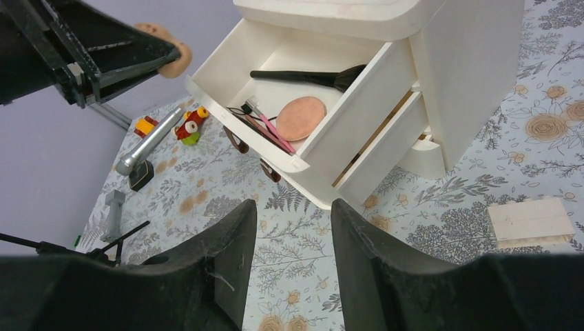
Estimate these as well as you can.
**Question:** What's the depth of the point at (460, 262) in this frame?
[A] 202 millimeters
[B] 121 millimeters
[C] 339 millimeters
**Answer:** C

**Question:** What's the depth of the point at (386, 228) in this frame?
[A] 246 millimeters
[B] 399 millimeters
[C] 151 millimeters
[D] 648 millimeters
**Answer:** B

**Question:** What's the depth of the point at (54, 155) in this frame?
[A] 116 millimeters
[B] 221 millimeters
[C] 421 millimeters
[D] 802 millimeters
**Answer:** D

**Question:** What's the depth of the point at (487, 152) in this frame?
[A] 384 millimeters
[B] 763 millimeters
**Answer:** A

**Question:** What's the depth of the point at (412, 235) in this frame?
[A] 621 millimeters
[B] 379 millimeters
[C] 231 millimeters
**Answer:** B

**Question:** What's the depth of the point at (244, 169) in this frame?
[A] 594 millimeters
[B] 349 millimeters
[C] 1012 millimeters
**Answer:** A

